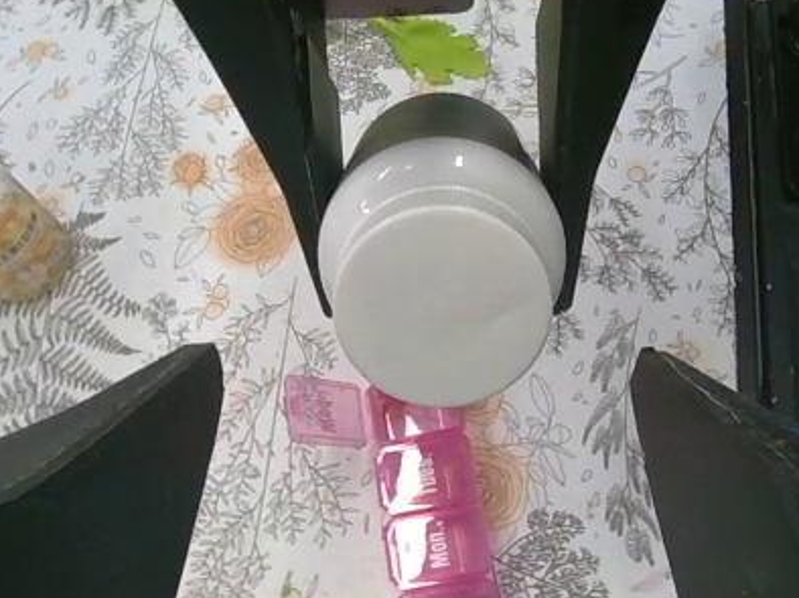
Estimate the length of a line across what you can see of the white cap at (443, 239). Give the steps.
Real span ≈ 5.1 cm
Opposite edges: (420, 402), (458, 139)
Apparent span = √((458 − 420)² + (402 − 139)²) = 266 px
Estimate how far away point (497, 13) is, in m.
0.454
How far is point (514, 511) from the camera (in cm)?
33.0
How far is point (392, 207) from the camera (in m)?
0.139
